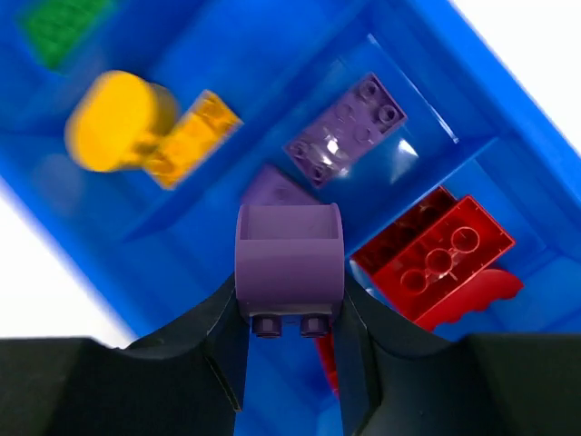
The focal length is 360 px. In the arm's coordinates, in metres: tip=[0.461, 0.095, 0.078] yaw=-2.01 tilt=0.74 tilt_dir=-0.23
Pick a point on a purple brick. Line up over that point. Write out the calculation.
Purple brick: pixel (270, 188)
Going straight down, the gripper lands at: (290, 274)
Error right in the picture ≈ -0.023 m
Error up in the picture ≈ 0.033 m
Picture right, in the arm's axes = (cos(yaw), sin(yaw)) = (cos(-2.01), sin(-2.01)) = (-0.425, -0.905)
Picture up, in the arm's axes = (-sin(yaw), cos(yaw)) = (0.905, -0.425)
Move = error right × picture right + error up × picture up = -0.023 × (-0.425, -0.905) + 0.033 × (0.905, -0.425) = (0.040, 0.007) m
Goal = tip + move = (0.461, 0.095) + (0.040, 0.007) = (0.501, 0.102) m
Length of the move = √(0.040² + 0.007²) = 0.041 m
Already lined up (within 0.02 m)? 0.041 ≥ 0.02, so no
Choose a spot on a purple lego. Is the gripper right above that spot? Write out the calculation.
Purple lego: pixel (366, 113)
Going straight down, the gripper lands at: (290, 274)
Error right in the picture ≈ 0.030 m
Error up in the picture ≈ 0.074 m
Picture right, in the arm's axes = (cos(yaw), sin(yaw)) = (cos(-2.01), sin(-2.01)) = (-0.425, -0.905)
Picture up, in the arm's axes = (-sin(yaw), cos(yaw)) = (0.905, -0.425)
Move = error right × picture right + error up × picture up = 0.030 × (-0.425, -0.905) + 0.074 × (0.905, -0.425) = (0.054, -0.059) m
Goal = tip + move = (0.461, 0.095) + (0.054, -0.059) = (0.515, 0.036) m
Length of the move = √(0.054² + (-0.059)²) = 0.080 m
Lined up (within 0.02 m)? 0.080 ≥ 0.02, so no
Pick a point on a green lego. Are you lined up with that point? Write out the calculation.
Green lego: pixel (55, 24)
Going straight down, the gripper lands at: (290, 274)
Error right in the picture ≈ -0.153 m
Error up in the picture ≈ 0.131 m
Picture right, in the arm's axes = (cos(yaw), sin(yaw)) = (cos(-2.01), sin(-2.01)) = (-0.425, -0.905)
Picture up, in the arm's axes = (-sin(yaw), cos(yaw)) = (0.905, -0.425)
Move = error right × picture right + error up × picture up = -0.153 × (-0.425, -0.905) + 0.131 × (0.905, -0.425) = (0.184, 0.083) m
Goal = tip + move = (0.461, 0.095) + (0.184, 0.083) = (0.645, 0.178) m
Length of the move = √(0.184² + 0.083²) = 0.202 m
Lined up (within 0.02 m)? 0.202 ≥ 0.02, so no
